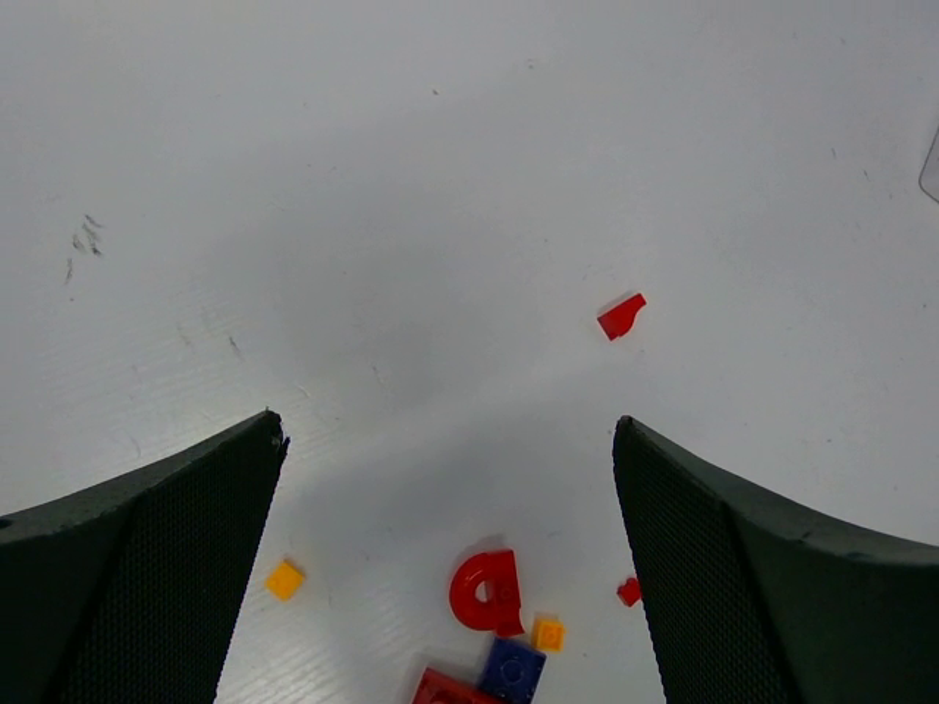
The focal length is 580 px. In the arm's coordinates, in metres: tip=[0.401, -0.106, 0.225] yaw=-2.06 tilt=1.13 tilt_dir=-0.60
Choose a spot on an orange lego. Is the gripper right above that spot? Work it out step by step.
Orange lego: pixel (285, 580)
Spot straight below the gripper: (380, 463)
Offset right in the picture ~ -0.052 m
Offset up in the picture ~ -0.067 m
Picture right, in the arm's axes = (cos(yaw), sin(yaw)) = (cos(-2.06), sin(-2.06)) = (-0.470, -0.883)
Picture up, in the arm's axes = (-sin(yaw), cos(yaw)) = (0.883, -0.470)
Move = offset right * picture right + offset up * picture up = -0.052 * (-0.470, -0.883) + (-0.067) * (0.883, -0.470) = (-0.035, 0.077) m
Target = tip + move = (0.401, -0.106) + (-0.035, 0.077) = (0.366, -0.029) m
Length of the move = sqrt((-0.035)**2 + 0.077**2) = 0.085 m
Lined up (within 0.02 m)? 0.085 >= 0.02, so no
